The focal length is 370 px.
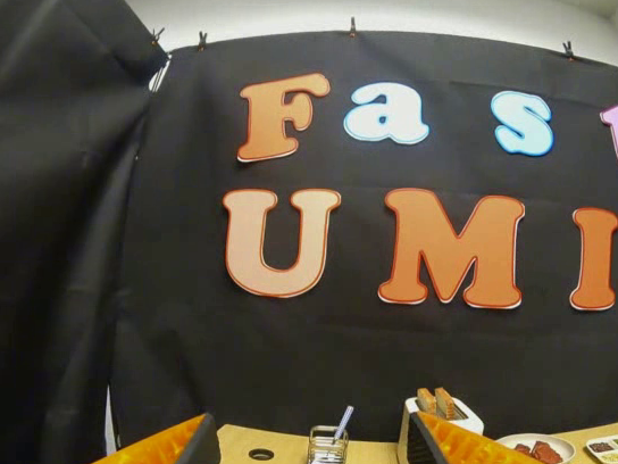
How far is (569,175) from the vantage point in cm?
84.5

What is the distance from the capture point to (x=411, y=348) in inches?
30.95

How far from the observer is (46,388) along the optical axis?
0.647 meters

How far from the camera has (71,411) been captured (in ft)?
2.218

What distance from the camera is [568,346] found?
2.397 ft

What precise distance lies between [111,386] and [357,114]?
1.083 metres

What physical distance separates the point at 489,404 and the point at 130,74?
57.40 inches

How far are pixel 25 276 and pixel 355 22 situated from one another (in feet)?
4.464

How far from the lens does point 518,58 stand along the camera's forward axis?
0.978 m

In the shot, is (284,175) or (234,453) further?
(284,175)

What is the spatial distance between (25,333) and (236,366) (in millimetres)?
521

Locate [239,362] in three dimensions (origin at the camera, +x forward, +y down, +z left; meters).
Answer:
(0.832, 0.355, 0.170)

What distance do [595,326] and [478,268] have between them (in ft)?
1.310

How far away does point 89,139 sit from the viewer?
825 mm

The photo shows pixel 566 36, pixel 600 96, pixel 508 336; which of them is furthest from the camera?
pixel 566 36

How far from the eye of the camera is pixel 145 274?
922 mm

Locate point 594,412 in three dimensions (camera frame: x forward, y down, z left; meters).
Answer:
(0.667, 0.536, -0.781)

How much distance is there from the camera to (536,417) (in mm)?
694

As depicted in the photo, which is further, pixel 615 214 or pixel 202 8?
pixel 202 8

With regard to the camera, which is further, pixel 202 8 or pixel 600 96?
pixel 202 8

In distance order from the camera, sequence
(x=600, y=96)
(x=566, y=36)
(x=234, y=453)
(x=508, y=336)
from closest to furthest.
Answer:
1. (x=234, y=453)
2. (x=508, y=336)
3. (x=600, y=96)
4. (x=566, y=36)

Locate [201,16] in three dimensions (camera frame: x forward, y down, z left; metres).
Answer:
(1.275, -1.056, 0.451)

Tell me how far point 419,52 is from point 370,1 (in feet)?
1.503
